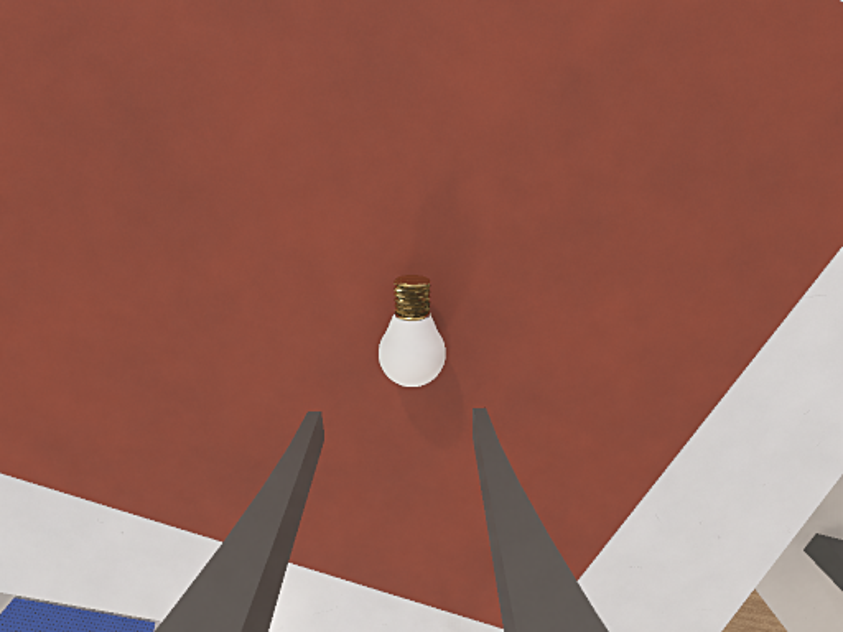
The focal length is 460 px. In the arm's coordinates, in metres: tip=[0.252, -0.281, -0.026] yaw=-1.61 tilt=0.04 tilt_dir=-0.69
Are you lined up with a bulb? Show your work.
Bulb: at (412, 336)
Going straight down, the gripper lands at: (400, 353)
Gap right in the picture ≈ 0.006 m
Gap up in the picture ≈ 0.007 m
Picture right, in the arm's axes = (cos(yaw), sin(yaw)) = (cos(-1.61), sin(-1.61)) = (-0.039, -0.999)
Picture up, in the arm's axes = (-sin(yaw), cos(yaw)) = (0.999, -0.039)
Move = gap right · picture right + gap up · picture up = 0.006 · (-0.039, -0.999) + 0.007 · (0.999, -0.039) = (0.007, -0.006) m
New position = tip + move = (0.252, -0.281) + (0.007, -0.006) = (0.259, -0.287) m
Distance to move = √(0.007² + (-0.006)²) = 0.009 m
Lined up (within 0.02 m)? 0.009 < 0.02, so yes
